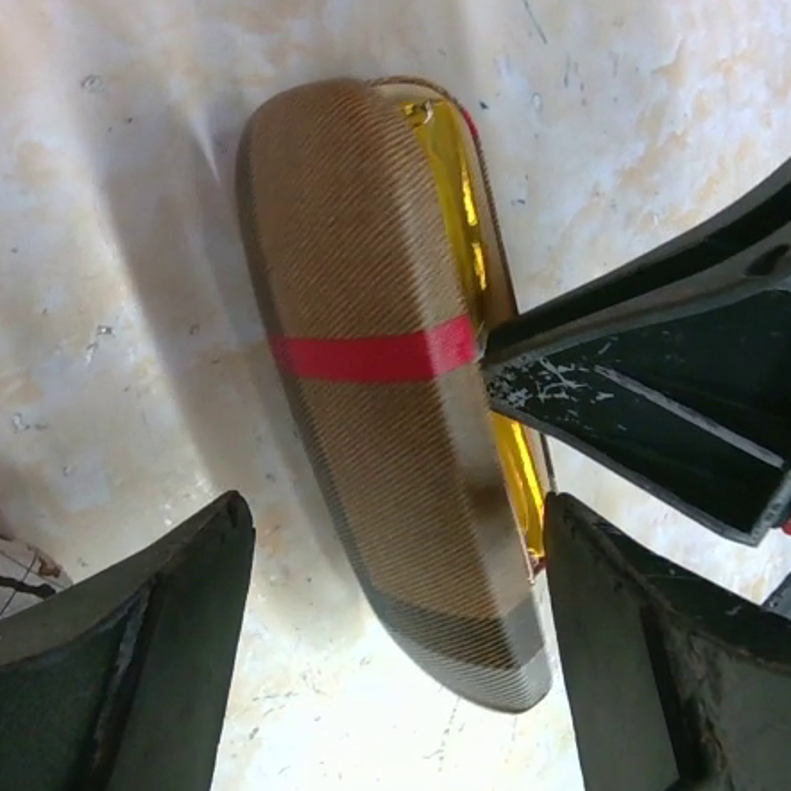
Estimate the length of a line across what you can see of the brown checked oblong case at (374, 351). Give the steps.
True span ≈ 14.7 cm
Edge pixels: (308, 87), (460, 694)
Apparent span = √((460 − 308)² + (694 − 87)²) = 626 px
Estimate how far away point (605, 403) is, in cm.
17.3
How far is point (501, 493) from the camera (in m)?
0.15
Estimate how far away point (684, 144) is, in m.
0.30
